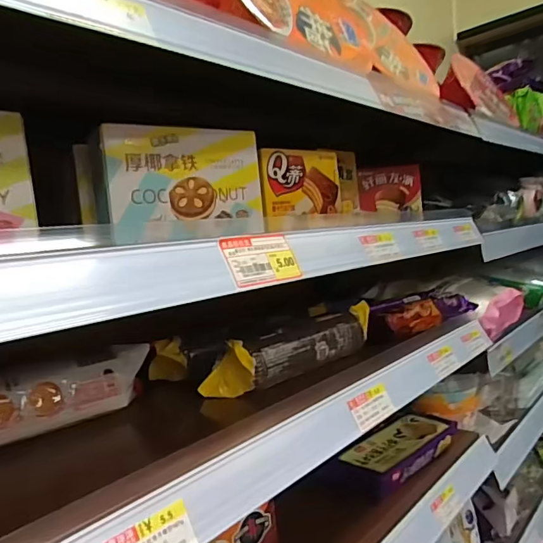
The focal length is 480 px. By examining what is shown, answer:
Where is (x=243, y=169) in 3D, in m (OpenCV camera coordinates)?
(-0.024, -0.090, 0.421)

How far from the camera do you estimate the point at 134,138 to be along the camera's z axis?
14.49 inches

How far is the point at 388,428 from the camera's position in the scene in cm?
68.9

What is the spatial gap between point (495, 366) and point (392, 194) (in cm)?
30.8

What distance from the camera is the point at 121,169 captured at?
0.36 m

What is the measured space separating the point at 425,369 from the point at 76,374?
0.37 meters

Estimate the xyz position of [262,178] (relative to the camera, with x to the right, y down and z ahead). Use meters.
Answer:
(-0.008, -0.087, 0.447)

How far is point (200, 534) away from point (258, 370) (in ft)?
0.56

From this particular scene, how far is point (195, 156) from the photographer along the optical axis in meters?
0.39

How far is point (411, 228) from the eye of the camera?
54.1 centimetres

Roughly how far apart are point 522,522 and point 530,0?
49.13 inches

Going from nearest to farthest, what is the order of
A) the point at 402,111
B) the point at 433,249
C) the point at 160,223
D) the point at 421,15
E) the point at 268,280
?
1. the point at 268,280
2. the point at 160,223
3. the point at 402,111
4. the point at 433,249
5. the point at 421,15

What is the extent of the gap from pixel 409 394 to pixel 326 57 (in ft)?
1.14

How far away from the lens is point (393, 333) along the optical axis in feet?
1.95

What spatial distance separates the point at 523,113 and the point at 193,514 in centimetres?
106.2

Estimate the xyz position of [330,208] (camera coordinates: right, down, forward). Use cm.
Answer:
(6.3, -6.7, 50.6)

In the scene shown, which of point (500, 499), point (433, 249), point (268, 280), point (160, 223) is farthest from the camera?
point (500, 499)

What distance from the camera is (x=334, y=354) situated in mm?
528

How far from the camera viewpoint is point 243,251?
34.0 cm

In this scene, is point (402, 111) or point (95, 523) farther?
point (402, 111)

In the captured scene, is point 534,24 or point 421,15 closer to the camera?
point 534,24

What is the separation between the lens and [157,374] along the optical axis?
1.750 feet

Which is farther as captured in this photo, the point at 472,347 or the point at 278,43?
the point at 472,347
